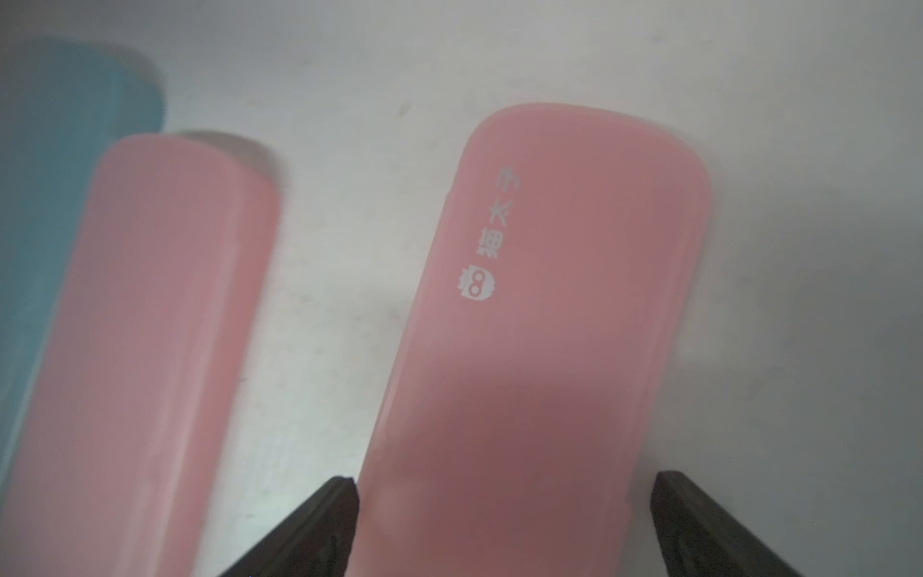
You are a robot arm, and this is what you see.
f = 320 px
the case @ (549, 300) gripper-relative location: Right 2 centimetres; up 4 centimetres; forward 3 centimetres.
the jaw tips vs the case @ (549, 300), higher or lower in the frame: Lower.
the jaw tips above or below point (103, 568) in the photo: Above.
